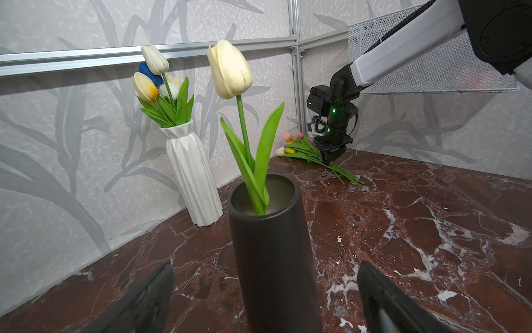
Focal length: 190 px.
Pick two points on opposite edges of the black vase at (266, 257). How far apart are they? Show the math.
Actual size ≈ 7.3 cm
Edge pixels: (235, 263), (311, 250)
Size in the image = √((311 − 235)² + (263 − 250)²) = 77 px
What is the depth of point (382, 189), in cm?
48.7
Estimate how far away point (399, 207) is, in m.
0.425
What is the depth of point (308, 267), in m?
0.183
